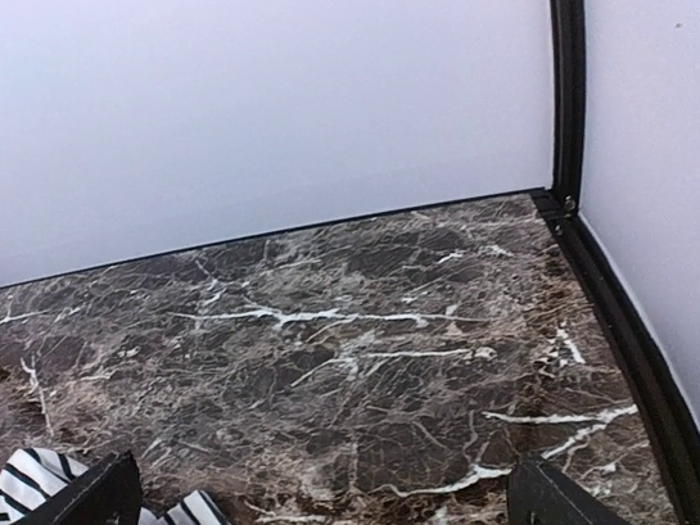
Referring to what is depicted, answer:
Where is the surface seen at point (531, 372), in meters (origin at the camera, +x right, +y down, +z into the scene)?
(0.139, 0.084, 0.310)

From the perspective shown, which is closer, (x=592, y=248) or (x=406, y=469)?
(x=406, y=469)

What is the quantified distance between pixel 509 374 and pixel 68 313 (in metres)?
0.523

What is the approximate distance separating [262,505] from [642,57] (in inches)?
18.24

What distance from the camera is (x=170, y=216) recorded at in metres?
0.551

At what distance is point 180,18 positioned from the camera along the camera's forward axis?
1.297 ft

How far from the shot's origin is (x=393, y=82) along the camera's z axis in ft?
1.466

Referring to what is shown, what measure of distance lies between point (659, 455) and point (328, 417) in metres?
0.247

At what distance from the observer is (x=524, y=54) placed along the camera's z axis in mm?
420

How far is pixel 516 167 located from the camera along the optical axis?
50.6cm

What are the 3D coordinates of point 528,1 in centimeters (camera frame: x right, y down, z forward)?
(19.2, -27.3, 38.4)

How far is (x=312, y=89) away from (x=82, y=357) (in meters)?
0.396

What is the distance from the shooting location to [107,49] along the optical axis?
0.409m

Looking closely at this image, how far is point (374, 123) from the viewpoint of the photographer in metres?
0.476

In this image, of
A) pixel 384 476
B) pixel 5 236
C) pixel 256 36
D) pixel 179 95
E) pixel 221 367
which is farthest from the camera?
pixel 5 236

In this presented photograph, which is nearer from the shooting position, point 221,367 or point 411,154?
point 221,367

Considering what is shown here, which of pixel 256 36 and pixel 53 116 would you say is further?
pixel 53 116

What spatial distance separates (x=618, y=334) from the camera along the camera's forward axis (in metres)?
0.335

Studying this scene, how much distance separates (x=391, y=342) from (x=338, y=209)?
0.229 metres

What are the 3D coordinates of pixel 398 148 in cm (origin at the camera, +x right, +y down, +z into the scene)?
(5.7, -13.1, 49.4)

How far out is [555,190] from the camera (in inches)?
19.84

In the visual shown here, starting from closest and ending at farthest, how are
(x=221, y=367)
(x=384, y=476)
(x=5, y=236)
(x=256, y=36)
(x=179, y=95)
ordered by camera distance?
(x=384, y=476)
(x=221, y=367)
(x=256, y=36)
(x=179, y=95)
(x=5, y=236)

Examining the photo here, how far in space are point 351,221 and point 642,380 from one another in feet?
1.176
